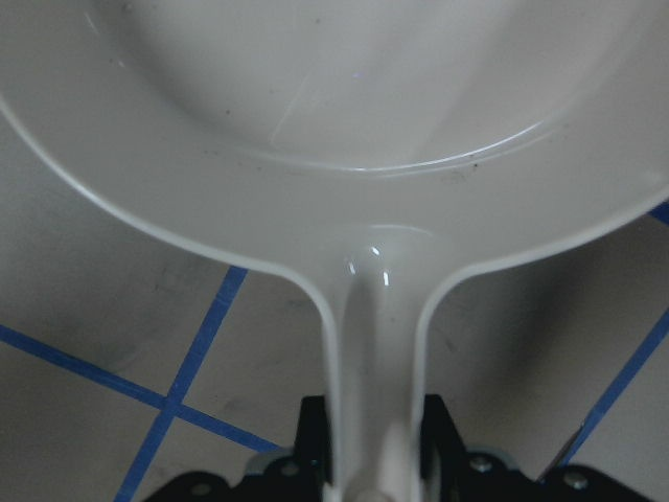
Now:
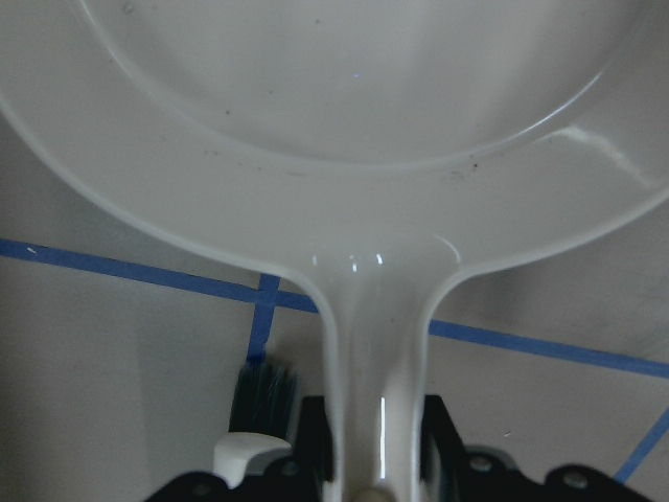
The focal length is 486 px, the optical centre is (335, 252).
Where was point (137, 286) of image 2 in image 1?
out of view
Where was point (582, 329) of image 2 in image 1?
[52, 328]
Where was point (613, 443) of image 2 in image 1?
[99, 465]
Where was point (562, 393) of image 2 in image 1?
[42, 395]
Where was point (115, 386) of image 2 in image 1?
out of view
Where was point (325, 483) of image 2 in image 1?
moved
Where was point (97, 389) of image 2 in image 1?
out of view
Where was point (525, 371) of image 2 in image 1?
[4, 362]
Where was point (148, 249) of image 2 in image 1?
out of view
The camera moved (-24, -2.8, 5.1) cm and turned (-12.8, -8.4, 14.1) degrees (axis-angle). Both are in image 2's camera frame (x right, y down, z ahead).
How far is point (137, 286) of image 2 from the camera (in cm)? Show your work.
Match in image 1: out of view, so can't triangulate
Estimated depth ≈ 24.3 cm
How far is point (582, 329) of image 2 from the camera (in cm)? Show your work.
Match in image 1: (52, 328)
Lens distortion: small
Corrected for the turn = (52, 328) rotated by (12.8, 8.4, -14.1) degrees = (157, 271)
Shift in x = 157 - 582 = -425 px
Pixels from centre = 157 - 335 = -178 px
Depth = (focal length * move right - pixels from centre * move ahead) / shift = (486 * (-24) - (-178) * 5.1) / (-425) = (-11664 - (-907.8)) / (-425) = -10756.2 / (-425) = 25.3 cm
